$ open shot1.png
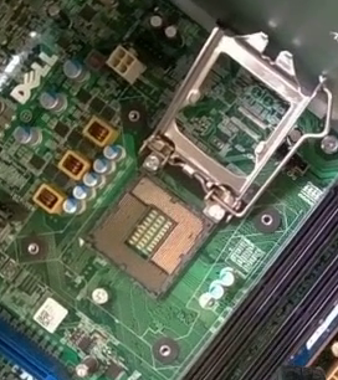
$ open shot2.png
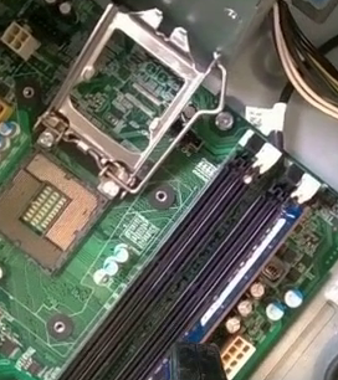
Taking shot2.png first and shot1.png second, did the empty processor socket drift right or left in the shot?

Right

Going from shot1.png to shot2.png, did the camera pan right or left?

Right

